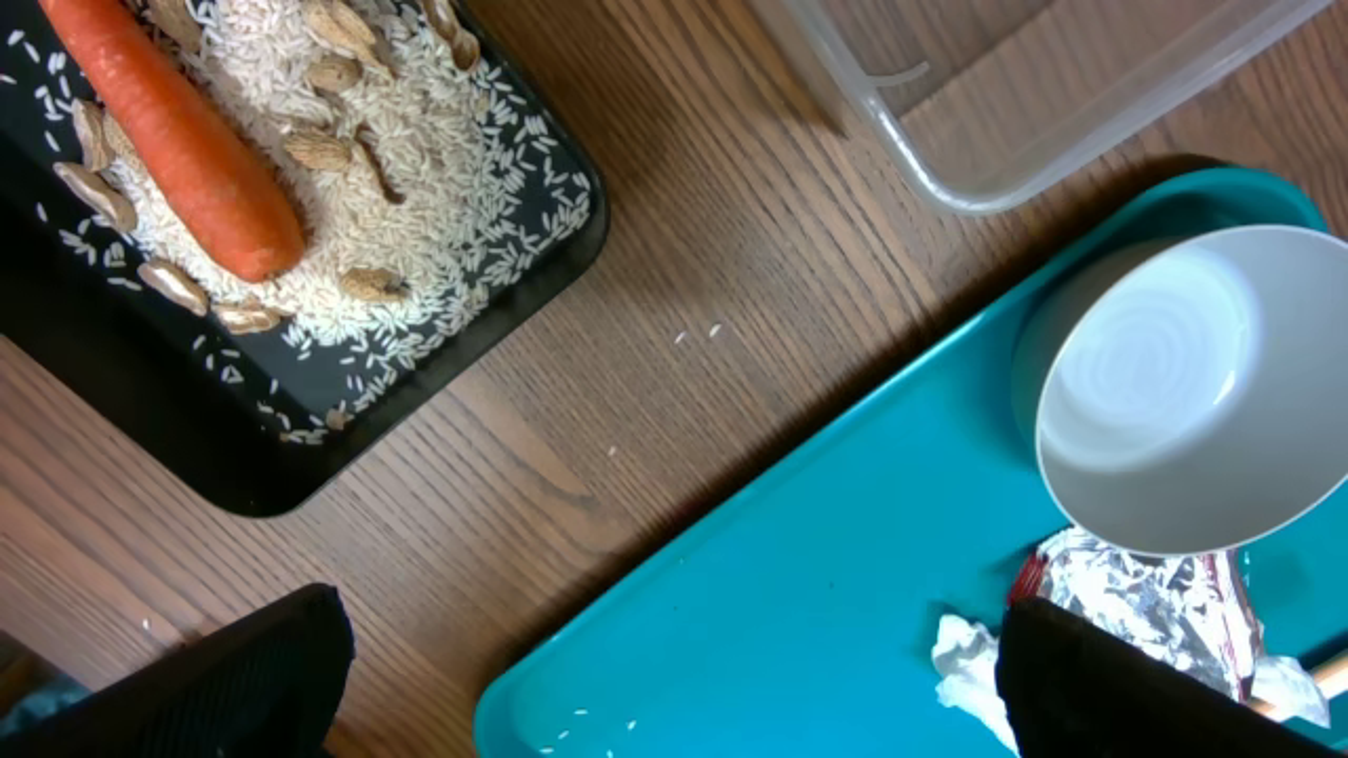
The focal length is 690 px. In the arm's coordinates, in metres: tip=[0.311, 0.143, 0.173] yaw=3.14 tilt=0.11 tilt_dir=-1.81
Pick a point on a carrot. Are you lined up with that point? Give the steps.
Carrot: at (217, 182)
Spot straight below the gripper: (663, 309)
Offset right in the image ≈ -0.141 m
Offset up in the image ≈ 0.049 m
Image right, in the arm's axes = (cos(yaw), sin(yaw)) = (cos(3.14), sin(3.14)) = (-1.000, 0.002)
Image up, in the arm's axes = (-sin(yaw), cos(yaw)) = (-0.002, -1.000)
Move = offset right × image right + offset up × image up = -0.141 × (-1.000, 0.002) + 0.049 × (-0.002, -1.000) = (0.141, -0.049) m
Goal = tip + move = (0.311, 0.143) + (0.141, -0.049) = (0.452, 0.094) m
Length of the move = √(0.141² + (-0.049)²) = 0.149 m
Lined up (within 0.02 m)? 0.149 ≥ 0.02, so no
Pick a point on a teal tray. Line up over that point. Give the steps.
Teal tray: at (750, 651)
Spot straight below the gripper: (663, 309)
Offset right in the image ≈ 0.041 m
Offset up in the image ≈ -0.164 m
Image right, in the arm's axes = (cos(yaw), sin(yaw)) = (cos(3.14), sin(3.14)) = (-1.000, 0.002)
Image up, in the arm's axes = (-sin(yaw), cos(yaw)) = (-0.002, -1.000)
Move = offset right × image right + offset up × image up = 0.041 × (-1.000, 0.002) + (-0.164) × (-0.002, -1.000) = (-0.041, 0.164) m
Goal = tip + move = (0.311, 0.143) + (-0.041, 0.164) = (0.270, 0.307) m
Length of the move = √((-0.041)² + 0.164²) = 0.169 m
Lined up already (within 0.02 m)? 0.169 ≥ 0.02, so no
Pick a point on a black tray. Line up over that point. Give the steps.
Black tray: at (110, 337)
Spot straight below the gripper: (663, 309)
Offset right in the image ≈ -0.201 m
Offset up in the image ≈ -0.007 m
Image right, in the arm's axes = (cos(yaw), sin(yaw)) = (cos(3.14), sin(3.14)) = (-1.000, 0.002)
Image up, in the arm's axes = (-sin(yaw), cos(yaw)) = (-0.002, -1.000)
Move = offset right × image right + offset up × image up = -0.201 × (-1.000, 0.002) + (-0.007) × (-0.002, -1.000) = (0.201, 0.007) m
Goal = tip + move = (0.311, 0.143) + (0.201, 0.007) = (0.512, 0.150) m
Length of the move = √(0.201² + 0.007²) = 0.201 m
Lined up already (within 0.02 m)? 0.201 ≥ 0.02, so no
